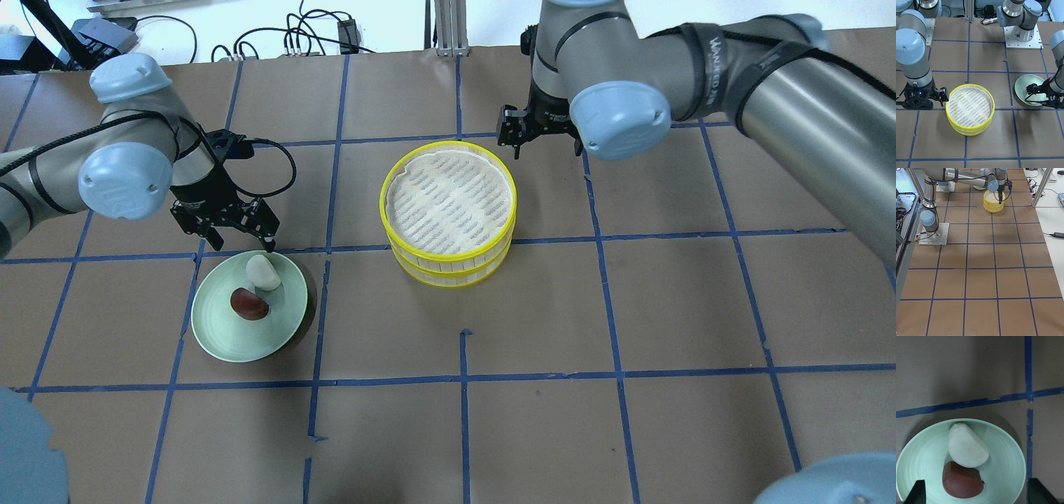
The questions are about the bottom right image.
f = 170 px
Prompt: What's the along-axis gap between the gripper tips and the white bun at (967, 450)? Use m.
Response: 0.062 m.

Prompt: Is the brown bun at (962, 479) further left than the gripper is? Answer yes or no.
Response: Yes.

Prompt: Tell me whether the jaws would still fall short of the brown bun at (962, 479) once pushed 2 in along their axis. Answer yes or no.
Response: Yes.

